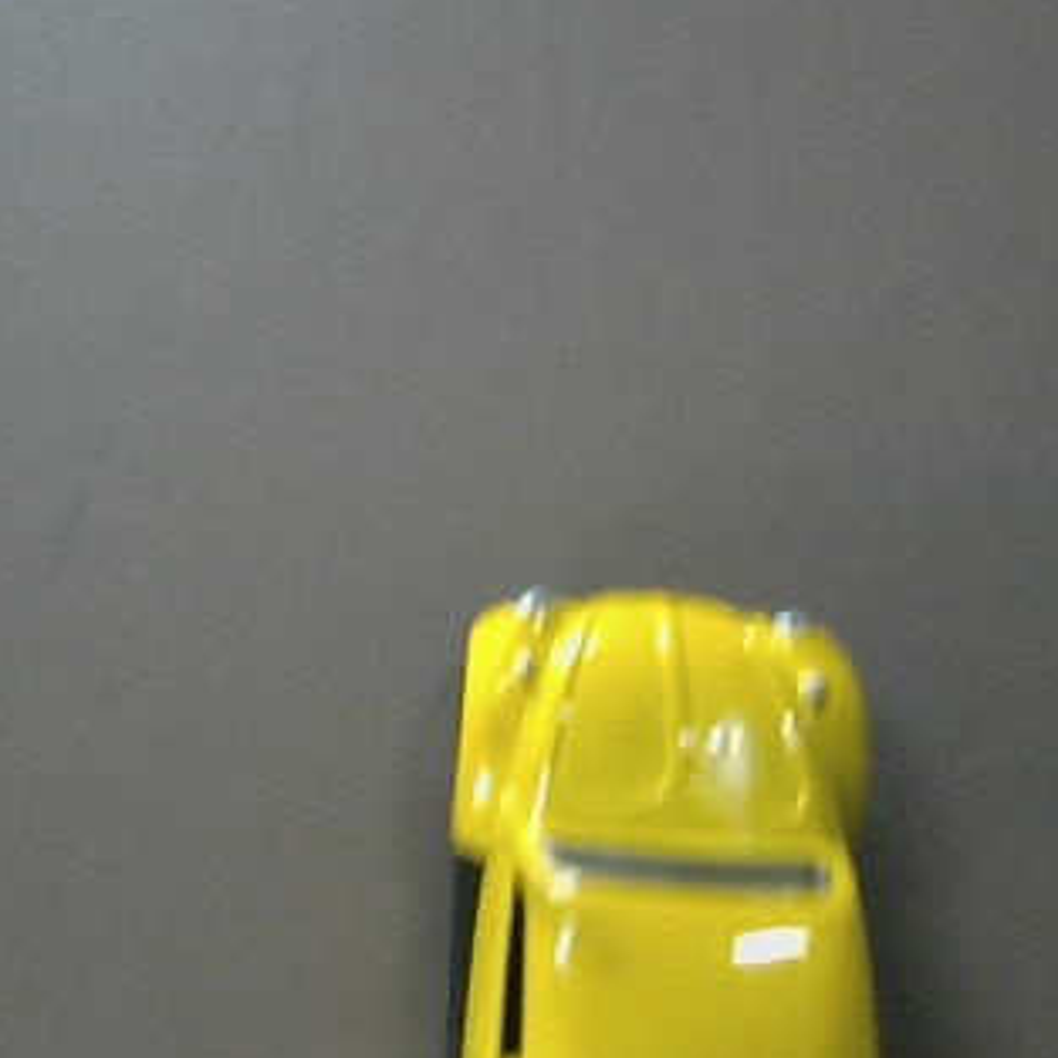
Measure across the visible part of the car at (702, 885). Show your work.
Real size: about 4.0 cm
Edges: (478, 887), (857, 884)
Size in pixels = sqrt((857 - 478)^2 + (887 - 884)^2) = 379 px
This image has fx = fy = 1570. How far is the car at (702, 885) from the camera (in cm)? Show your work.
Distance = focal length * real size / size in pixels = 1570 * 4.0 / 379 = 16.6 cm
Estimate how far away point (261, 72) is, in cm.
24.9
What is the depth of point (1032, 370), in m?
0.23
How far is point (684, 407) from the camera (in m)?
0.23
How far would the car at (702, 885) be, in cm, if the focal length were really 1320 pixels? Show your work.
Distance = focal length * real size / size in pixels = 1320 * 4.0 / 379 = 13.9 cm
